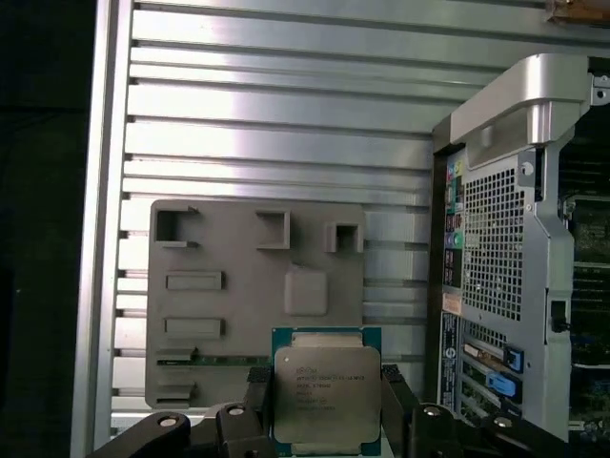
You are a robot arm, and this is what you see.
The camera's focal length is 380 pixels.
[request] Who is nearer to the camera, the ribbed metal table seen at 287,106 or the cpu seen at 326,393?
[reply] cpu
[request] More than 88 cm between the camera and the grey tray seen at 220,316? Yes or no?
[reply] no
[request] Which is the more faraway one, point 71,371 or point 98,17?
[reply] point 71,371
